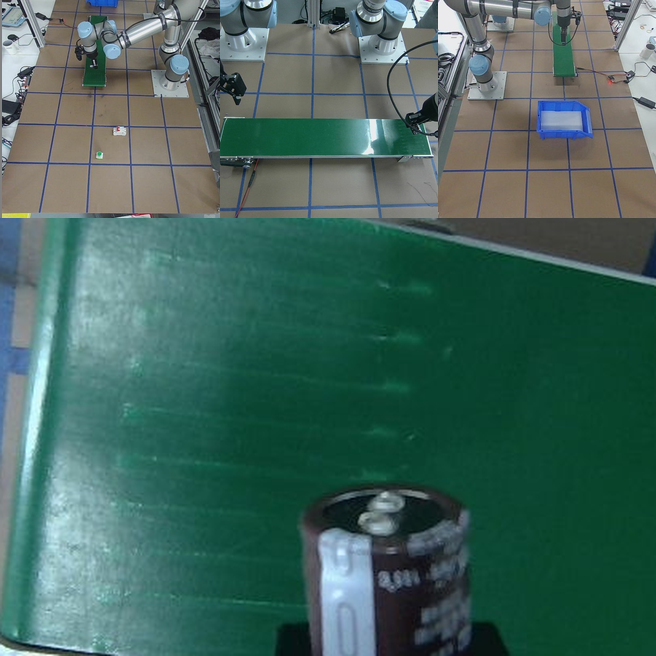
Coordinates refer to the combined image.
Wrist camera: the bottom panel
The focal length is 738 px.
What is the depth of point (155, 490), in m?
0.23
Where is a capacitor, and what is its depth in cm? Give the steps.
Location: (390, 610)
Edge pixels: (309, 637), (471, 633)
Size in pixels = √((471 - 309)² + (637 - 633)²) = 162 px
Actual size ≈ 3.0 cm
Distance from the camera = focal length · actual size / size in pixels = 738 · 3.0 / 162 = 13.7 cm
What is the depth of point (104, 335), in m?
0.21
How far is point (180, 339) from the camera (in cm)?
21.4
